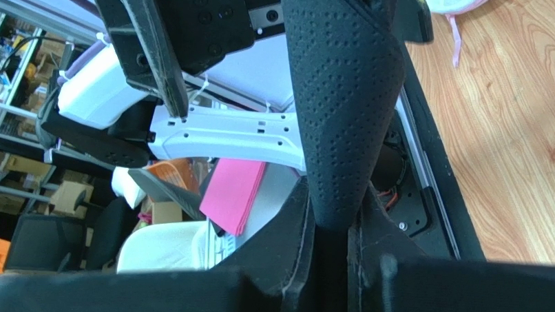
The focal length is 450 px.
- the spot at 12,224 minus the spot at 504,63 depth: 3.90 metres.
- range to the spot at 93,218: 3.88 metres.
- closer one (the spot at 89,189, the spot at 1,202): The spot at 89,189.
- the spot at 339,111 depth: 0.09 metres.
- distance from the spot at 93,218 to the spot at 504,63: 3.85 metres.
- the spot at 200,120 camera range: 0.53 metres.
